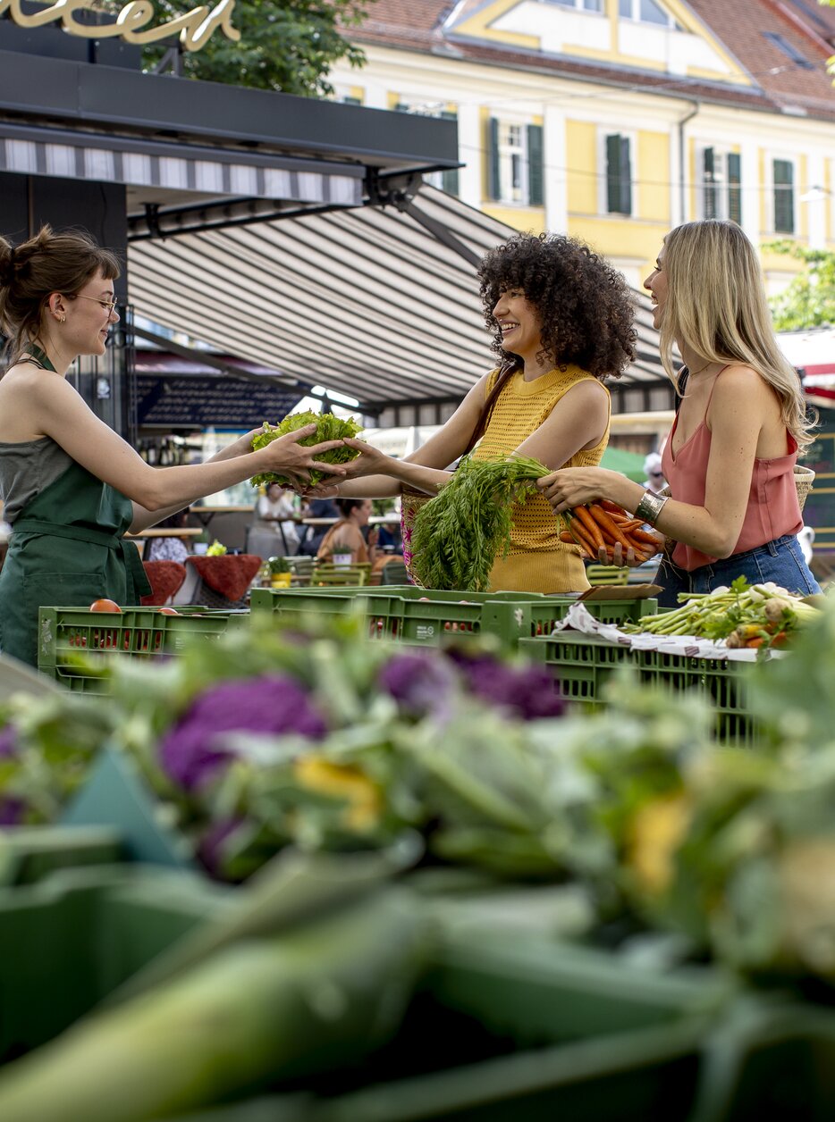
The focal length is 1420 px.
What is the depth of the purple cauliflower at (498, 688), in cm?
116.5
